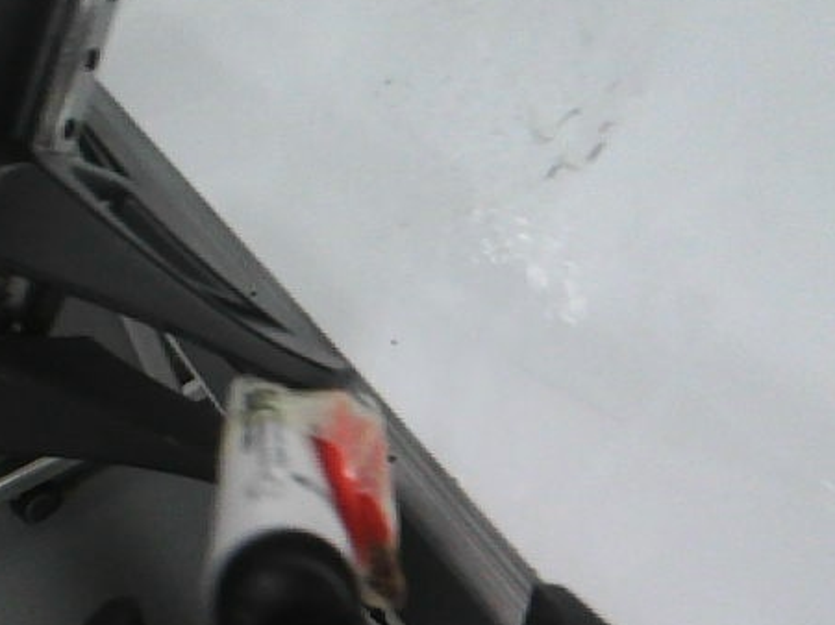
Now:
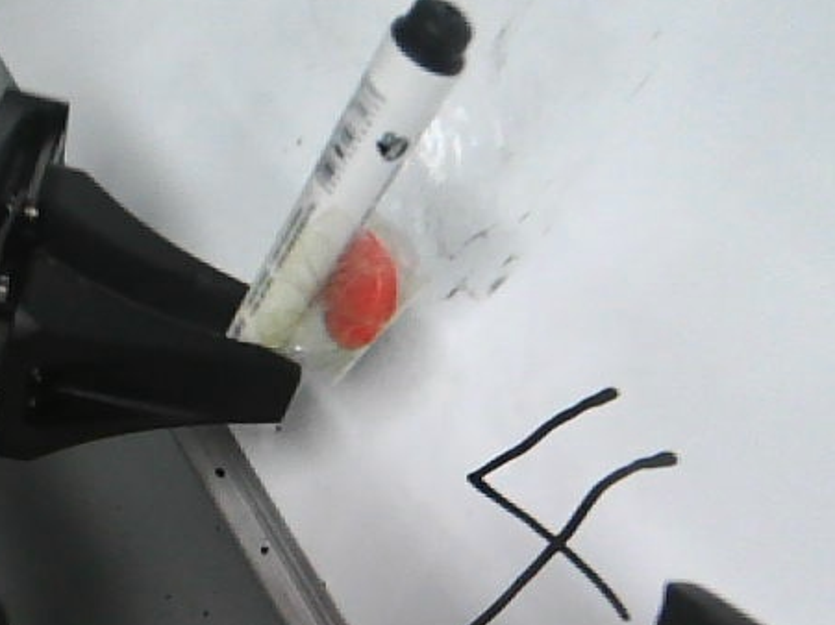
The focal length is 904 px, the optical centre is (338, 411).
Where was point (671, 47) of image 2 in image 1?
out of view
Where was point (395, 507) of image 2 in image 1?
[525, 385]
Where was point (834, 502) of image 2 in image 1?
out of view
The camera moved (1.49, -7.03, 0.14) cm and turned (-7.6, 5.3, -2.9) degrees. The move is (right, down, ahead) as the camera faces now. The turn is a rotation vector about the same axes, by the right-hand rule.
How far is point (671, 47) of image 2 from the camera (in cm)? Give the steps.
In image 1: out of view, so can't triangulate
Depth ≈ 22.5 cm
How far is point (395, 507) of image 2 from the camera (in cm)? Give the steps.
In image 1: (525, 385)
Lens distortion: small
Without the rotation = (525, 385) rotated by (7.6, -5.3, 2.9) degrees = (445, 272)
Parallax in y = 272 − 507 = -235 px
Pixels from centre = 272 − 411 = -139 px
Depth = (focal length × move down − pixels from centre × move ahead) / parallax = (904 × (-7.03) − (-139) × 0.14) / (-235) = (-6355.12 − (-19.46)) / (-235) = -6335.66 / (-235) = 27.0 cm
